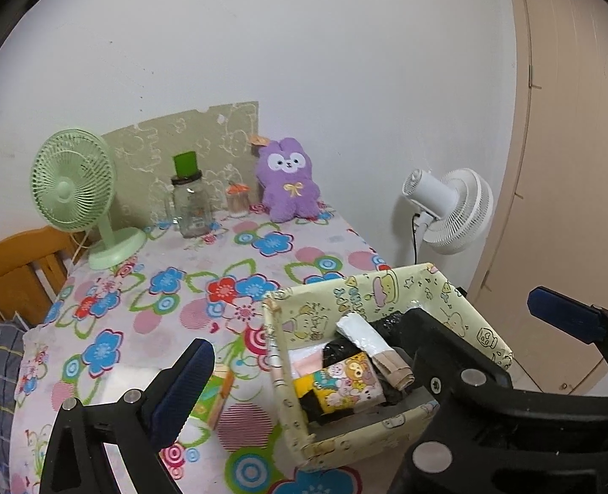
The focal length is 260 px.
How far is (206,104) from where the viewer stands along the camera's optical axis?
551 mm

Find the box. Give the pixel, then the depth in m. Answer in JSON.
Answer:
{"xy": [352, 441], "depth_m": 0.122}

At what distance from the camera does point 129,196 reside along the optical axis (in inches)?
23.17

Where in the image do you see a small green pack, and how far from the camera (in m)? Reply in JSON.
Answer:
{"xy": [216, 399], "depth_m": 0.222}

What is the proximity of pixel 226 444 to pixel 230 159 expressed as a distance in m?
0.63

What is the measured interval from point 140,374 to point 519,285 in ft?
4.41

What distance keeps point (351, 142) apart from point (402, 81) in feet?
0.89

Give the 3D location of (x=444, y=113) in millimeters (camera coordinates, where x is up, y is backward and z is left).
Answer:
(480, -731, -477)

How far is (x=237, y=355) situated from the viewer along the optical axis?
0.29m

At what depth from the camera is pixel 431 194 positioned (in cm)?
66.5

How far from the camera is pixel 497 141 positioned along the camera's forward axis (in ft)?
2.70

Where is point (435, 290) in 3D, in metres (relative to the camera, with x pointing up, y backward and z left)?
(-0.047, -0.262, -0.147)

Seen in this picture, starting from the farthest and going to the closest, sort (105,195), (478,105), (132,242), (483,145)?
1. (483,145)
2. (478,105)
3. (132,242)
4. (105,195)

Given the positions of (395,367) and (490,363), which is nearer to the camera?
(490,363)

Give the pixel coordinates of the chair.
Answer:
(17, 267)

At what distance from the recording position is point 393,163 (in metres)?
0.78

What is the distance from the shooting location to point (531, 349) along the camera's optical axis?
803 mm

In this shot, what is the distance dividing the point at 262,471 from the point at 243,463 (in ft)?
0.06

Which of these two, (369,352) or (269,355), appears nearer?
(269,355)

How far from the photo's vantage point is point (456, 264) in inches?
45.81
